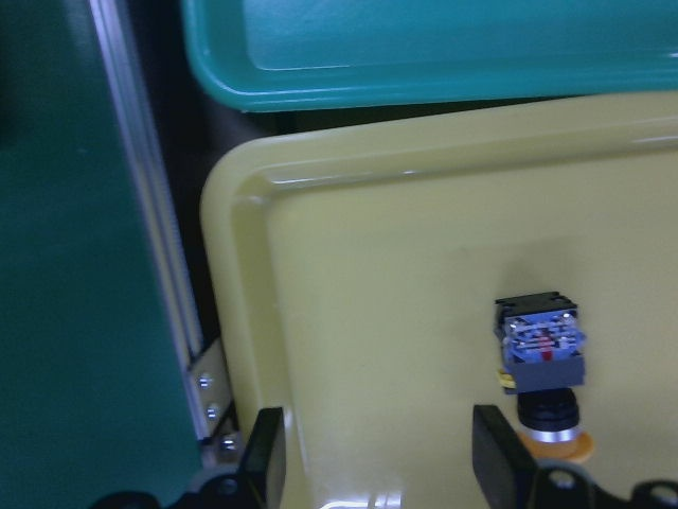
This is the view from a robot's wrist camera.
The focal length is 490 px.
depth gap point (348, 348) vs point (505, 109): 56 mm
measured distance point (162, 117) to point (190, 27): 37 mm
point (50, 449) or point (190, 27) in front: point (190, 27)
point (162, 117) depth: 199 mm
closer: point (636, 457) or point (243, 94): point (243, 94)
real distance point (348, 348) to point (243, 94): 137 mm
